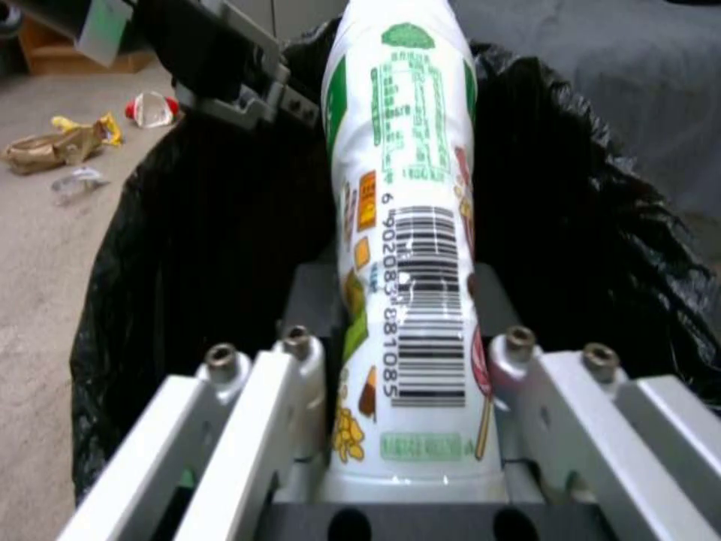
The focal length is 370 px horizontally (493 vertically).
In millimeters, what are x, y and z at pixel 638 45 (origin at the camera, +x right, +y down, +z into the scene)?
(330, -206, 434)

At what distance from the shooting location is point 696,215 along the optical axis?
53.2 cm

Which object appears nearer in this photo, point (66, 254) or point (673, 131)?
point (673, 131)

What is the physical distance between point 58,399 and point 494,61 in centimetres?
57.7

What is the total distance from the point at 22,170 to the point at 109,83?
0.436 meters

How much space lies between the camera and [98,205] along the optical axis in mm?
803

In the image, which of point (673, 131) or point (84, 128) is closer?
point (673, 131)

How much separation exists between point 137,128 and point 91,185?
31.6 cm

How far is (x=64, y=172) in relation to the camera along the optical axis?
3.047ft

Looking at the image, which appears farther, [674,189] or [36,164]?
[36,164]

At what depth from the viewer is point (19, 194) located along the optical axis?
0.848 m

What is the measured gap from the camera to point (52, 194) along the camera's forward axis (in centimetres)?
84.7

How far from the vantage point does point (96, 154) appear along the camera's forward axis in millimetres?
999

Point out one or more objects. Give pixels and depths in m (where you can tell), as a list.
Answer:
- bottle [405, 248]
- clear scrap [76, 182]
- brown paper bag [53, 146]: 0.927 m
- yellow wrapper [105, 124]
- black liner [188, 264]: 0.218 m
- red-and-white wrapper [150, 109]: 1.174 m

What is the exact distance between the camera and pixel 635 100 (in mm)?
443

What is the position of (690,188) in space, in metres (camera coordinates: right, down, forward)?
(0.461, -0.090, 0.510)

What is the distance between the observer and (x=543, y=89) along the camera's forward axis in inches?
7.03

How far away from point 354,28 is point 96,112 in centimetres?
137.8
